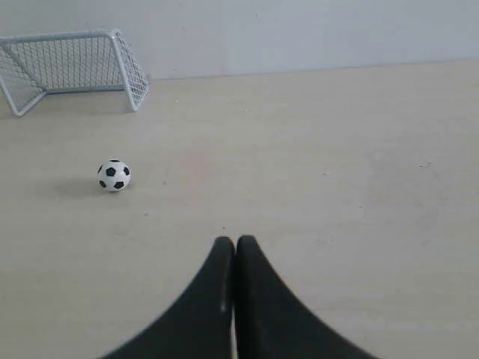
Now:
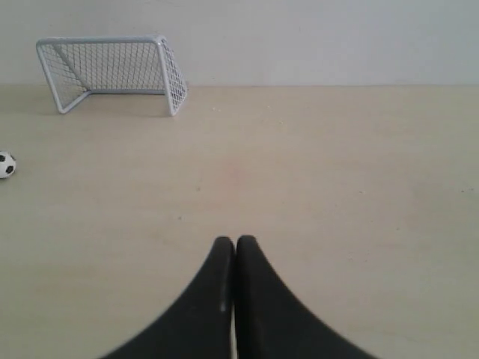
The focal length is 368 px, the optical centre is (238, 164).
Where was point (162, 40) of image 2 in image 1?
[116, 34]
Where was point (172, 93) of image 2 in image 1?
[132, 88]
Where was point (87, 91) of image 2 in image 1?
[44, 92]
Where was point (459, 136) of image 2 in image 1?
[417, 113]
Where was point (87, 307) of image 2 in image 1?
[54, 314]
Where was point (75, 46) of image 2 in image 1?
[26, 45]
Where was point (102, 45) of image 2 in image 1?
[54, 43]
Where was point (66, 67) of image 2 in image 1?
[19, 68]
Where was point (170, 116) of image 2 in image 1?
[131, 112]
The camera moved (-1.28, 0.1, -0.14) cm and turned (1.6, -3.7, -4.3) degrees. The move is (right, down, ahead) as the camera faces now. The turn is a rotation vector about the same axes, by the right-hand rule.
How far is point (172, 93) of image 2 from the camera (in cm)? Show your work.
Match in image 1: (132, 88)
Lens distortion: small
Without the rotation = (132, 88) rotated by (-1.6, 3.7, 4.3) degrees = (163, 93)
Parallax in x = 163 - 172 = -9 px, too small to triangulate
Depth ~ 58.1 cm
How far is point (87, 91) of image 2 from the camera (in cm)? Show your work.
Match in image 1: (44, 92)
Lens distortion: small
Without the rotation = (44, 92) rotated by (-1.6, 3.7, 4.3) degrees = (80, 92)
Parallax in x = 80 - 87 = -7 px, too small to triangulate
Depth ~ 67.7 cm
